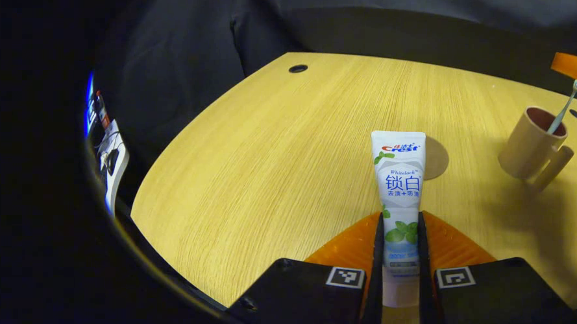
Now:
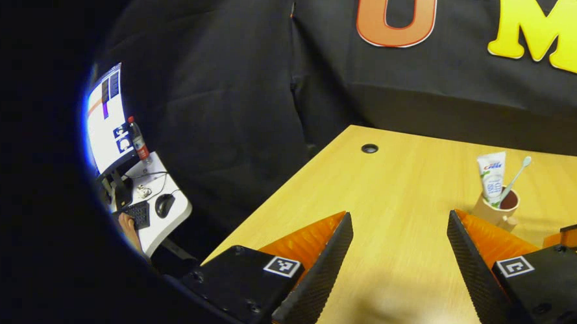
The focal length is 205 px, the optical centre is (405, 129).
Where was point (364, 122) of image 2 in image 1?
[301, 48]
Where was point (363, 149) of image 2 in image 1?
[291, 70]
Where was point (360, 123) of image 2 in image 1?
[297, 49]
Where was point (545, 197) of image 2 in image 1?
[507, 121]
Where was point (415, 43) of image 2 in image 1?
out of view
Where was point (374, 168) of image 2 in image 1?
[297, 86]
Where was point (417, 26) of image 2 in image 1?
out of view
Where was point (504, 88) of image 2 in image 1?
[452, 0]
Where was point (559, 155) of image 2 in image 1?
[527, 83]
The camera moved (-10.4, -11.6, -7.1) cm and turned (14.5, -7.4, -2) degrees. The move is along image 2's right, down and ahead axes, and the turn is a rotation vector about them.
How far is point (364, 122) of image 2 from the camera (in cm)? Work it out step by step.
Same point in image 1: (301, 48)
Lens distortion: too large to triangulate
Depth ≈ 70.6 cm
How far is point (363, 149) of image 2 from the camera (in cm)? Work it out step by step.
Same point in image 1: (291, 70)
Lens distortion: too large to triangulate
Depth ≈ 57.0 cm
